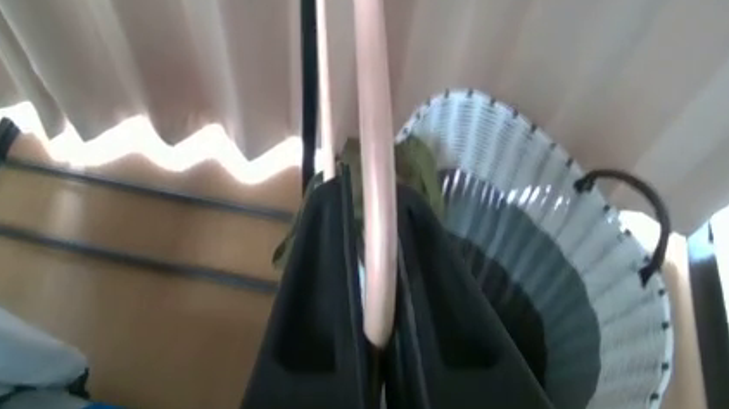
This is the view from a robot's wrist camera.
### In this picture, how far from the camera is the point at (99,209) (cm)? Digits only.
107.5

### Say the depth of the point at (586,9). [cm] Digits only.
89.9

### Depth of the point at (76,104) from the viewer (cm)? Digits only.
106.8

